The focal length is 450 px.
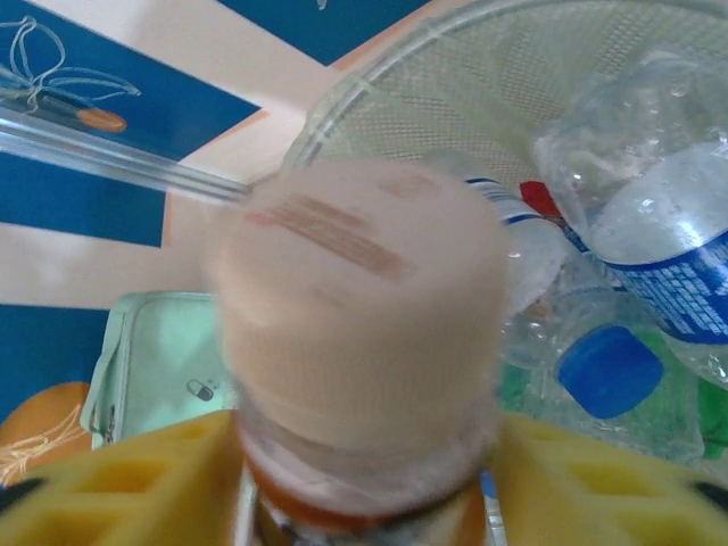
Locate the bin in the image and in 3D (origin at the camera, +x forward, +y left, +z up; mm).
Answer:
(535, 57), at (172, -67, 84)

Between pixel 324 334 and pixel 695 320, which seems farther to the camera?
pixel 695 320

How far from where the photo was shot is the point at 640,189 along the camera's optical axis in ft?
0.436

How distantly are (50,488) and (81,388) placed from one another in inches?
27.45

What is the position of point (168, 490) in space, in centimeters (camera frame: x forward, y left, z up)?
(6.2, 2.7, -3.0)

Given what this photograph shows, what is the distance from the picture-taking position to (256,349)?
0.210ft

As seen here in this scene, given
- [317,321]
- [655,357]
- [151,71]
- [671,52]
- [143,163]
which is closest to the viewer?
[317,321]

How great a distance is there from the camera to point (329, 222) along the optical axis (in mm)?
71

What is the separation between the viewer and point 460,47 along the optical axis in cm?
17.9

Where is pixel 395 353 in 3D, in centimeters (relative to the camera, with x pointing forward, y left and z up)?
(6.2, -0.5, -1.1)

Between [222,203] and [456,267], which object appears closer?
[456,267]

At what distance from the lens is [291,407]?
66mm

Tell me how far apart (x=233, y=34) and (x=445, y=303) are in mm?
463

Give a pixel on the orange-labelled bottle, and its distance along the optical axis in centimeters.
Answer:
[364, 307], 6.0 centimeters

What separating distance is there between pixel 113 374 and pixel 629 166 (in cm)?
57.5

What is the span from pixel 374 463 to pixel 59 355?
0.706 m

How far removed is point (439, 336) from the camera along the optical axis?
64 millimetres

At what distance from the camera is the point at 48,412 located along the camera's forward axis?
0.609m

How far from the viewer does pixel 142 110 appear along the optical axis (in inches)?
22.96
